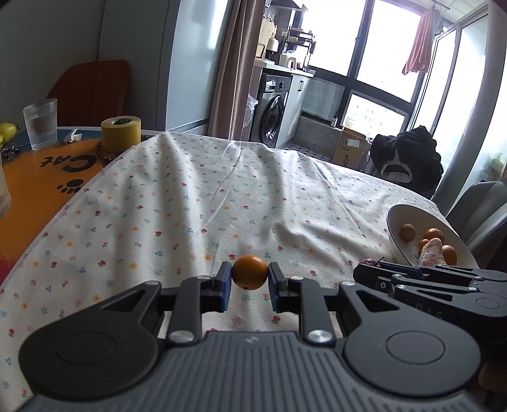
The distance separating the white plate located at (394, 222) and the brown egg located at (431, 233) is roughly 7.7 cm.
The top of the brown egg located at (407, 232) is 2.8 cm above the table.
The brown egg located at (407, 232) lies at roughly 30.0 cm from the camera.
